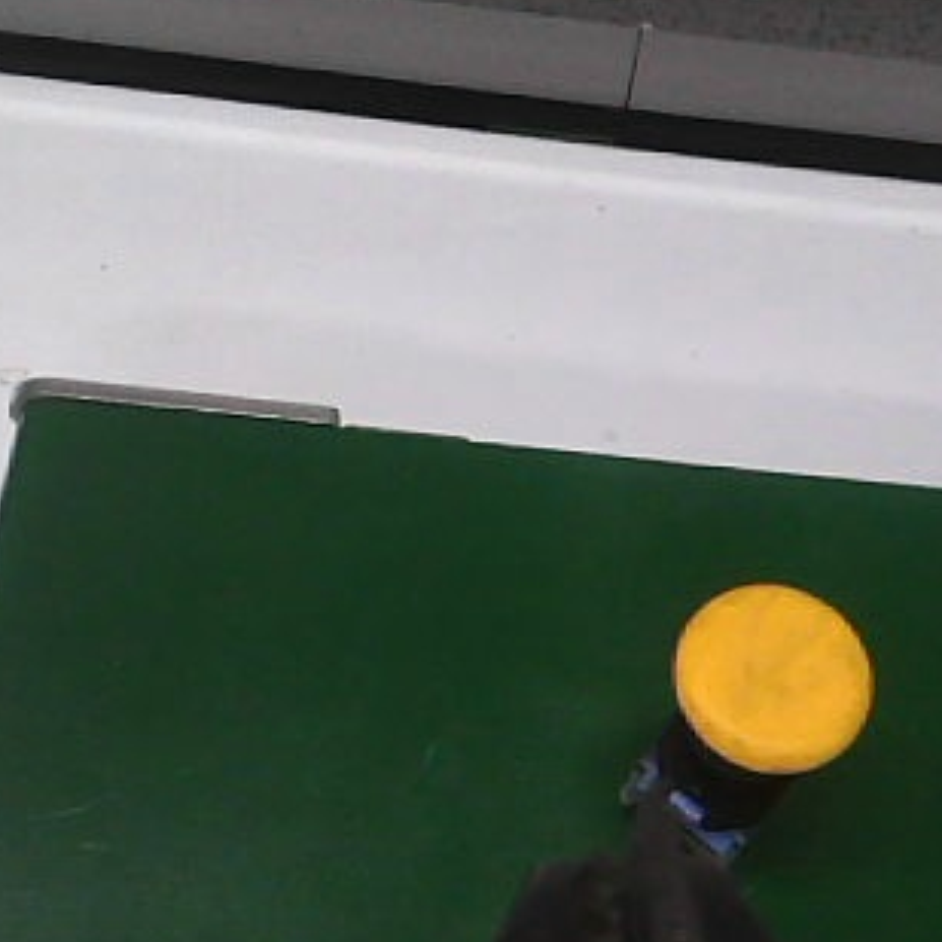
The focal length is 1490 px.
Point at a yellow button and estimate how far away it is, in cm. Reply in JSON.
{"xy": [772, 669], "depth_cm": 28.6}
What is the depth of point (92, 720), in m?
0.342
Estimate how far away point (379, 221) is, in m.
0.493
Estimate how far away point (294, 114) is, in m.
0.507
